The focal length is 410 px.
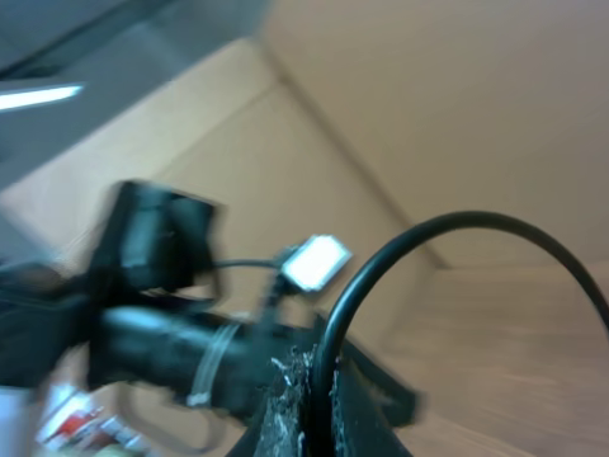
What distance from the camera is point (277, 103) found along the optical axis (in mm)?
1041

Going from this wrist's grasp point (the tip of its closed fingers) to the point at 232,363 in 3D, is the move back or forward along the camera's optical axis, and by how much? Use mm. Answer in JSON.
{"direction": "forward", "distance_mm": 130}

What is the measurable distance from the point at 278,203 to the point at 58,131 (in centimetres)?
286.3

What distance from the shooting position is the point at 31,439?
0.810 ft

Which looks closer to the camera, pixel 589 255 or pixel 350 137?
pixel 589 255

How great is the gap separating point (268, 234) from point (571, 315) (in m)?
0.64

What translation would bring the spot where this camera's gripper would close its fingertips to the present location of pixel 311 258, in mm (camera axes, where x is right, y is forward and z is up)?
(-1, 186, 14)

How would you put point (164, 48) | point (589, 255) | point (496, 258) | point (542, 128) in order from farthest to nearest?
point (164, 48)
point (496, 258)
point (589, 255)
point (542, 128)

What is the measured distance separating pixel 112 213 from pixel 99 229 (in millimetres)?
14

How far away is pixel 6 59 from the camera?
2947 millimetres

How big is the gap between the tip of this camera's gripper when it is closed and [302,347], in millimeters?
133

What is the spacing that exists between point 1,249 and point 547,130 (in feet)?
11.24

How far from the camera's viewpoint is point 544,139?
24.09 inches

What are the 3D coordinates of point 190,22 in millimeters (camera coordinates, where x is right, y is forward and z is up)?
(-950, 3505, 1737)

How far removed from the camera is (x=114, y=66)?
3299 millimetres

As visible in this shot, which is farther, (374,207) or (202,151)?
(374,207)

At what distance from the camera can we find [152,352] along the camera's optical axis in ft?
0.80

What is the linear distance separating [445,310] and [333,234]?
0.33 m

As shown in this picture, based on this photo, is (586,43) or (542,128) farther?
(542,128)

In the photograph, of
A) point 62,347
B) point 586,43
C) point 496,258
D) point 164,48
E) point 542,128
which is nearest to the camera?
point 62,347

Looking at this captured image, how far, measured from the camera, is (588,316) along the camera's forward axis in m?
0.62

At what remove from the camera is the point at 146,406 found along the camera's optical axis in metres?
0.83

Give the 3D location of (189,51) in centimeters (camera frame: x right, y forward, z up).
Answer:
(-95.4, 348.7, 148.1)

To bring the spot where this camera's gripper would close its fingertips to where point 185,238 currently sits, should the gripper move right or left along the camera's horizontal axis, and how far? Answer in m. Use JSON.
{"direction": "left", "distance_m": 0.083}

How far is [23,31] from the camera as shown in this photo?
9.766 feet

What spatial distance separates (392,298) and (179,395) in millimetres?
925

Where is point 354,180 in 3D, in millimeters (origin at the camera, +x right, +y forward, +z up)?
(136, 1096, 127)
